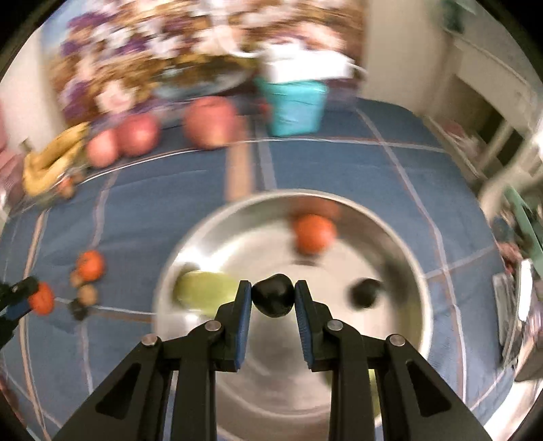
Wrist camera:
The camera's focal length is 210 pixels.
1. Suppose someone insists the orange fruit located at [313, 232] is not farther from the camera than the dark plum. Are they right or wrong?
wrong
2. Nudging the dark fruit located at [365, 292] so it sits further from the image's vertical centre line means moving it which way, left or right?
right
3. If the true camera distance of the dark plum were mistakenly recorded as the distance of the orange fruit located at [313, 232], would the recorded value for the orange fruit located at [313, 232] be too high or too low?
too low
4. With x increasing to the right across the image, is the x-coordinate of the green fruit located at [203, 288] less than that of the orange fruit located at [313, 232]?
yes
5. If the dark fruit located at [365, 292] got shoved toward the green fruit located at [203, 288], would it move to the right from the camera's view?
no
